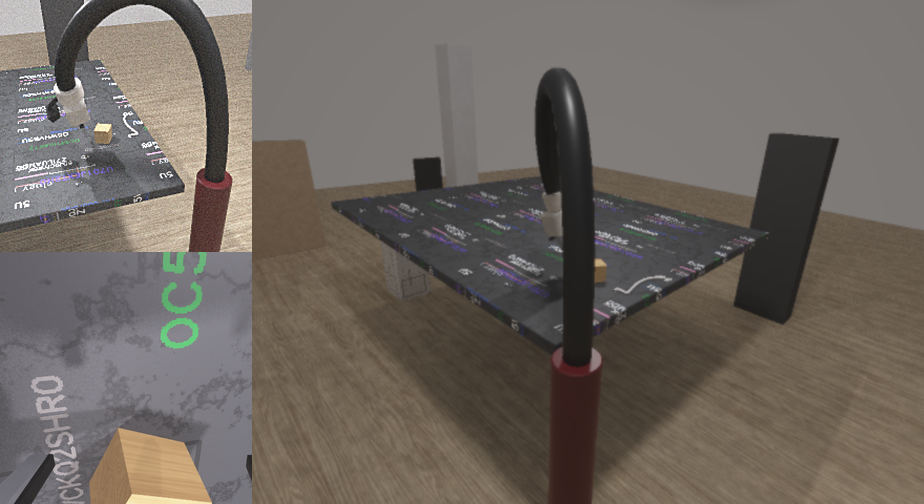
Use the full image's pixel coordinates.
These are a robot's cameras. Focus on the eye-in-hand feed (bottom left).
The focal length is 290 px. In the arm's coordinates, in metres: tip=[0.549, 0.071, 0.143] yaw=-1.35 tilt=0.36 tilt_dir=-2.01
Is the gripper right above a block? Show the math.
Block: pixel (144, 494)
Spot straight below the gripper: (125, 379)
Gap right in the image ≈ 0.000 m
Gap up in the image ≈ -0.034 m
Image right, in the arm's axes = (cos(yaw), sin(yaw)) = (cos(-1.35), sin(-1.35)) = (0.219, -0.976)
Image up, in the arm's axes = (-sin(yaw), cos(yaw)) = (0.976, 0.219)
Move = gap right * image right + gap up * image up = 0.000 * (0.219, -0.976) + (-0.034) * (0.976, 0.219) = (-0.033, -0.007) m
Target = tip + move = (0.549, 0.071) + (-0.033, -0.007) = (0.516, 0.064) m
Distance to move = sqrt((-0.033)^2 + (-0.007)^2) = 0.034 m
Lined up (within 0.02 m)? 0.034 >= 0.02, so no
